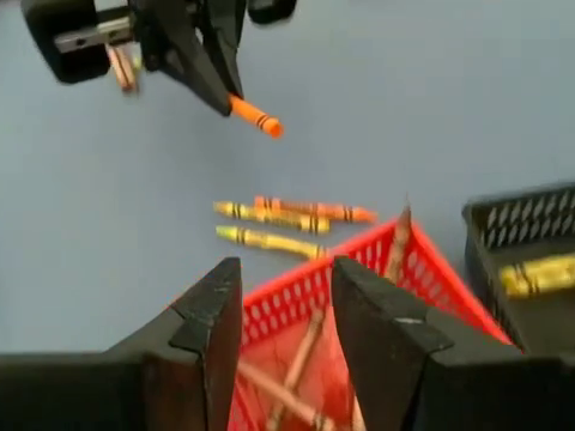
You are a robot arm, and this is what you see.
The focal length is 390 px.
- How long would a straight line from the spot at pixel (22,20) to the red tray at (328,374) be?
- ~55.3 cm
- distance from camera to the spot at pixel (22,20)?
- Looks like 46.9 cm.
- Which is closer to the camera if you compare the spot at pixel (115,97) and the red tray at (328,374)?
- The red tray at (328,374) sits closer.
